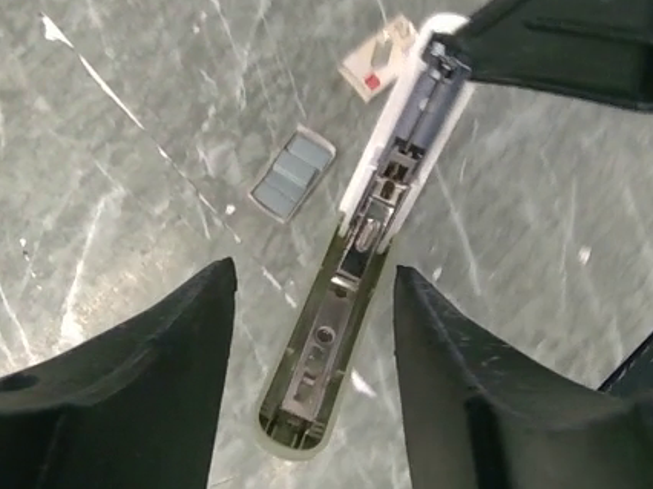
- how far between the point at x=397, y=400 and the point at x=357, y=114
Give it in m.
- about 0.191 m
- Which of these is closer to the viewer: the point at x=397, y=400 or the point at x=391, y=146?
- the point at x=391, y=146
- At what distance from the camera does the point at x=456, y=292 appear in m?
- about 0.404 m
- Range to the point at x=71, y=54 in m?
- about 0.380 m
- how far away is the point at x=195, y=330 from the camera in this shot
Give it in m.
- about 0.109 m
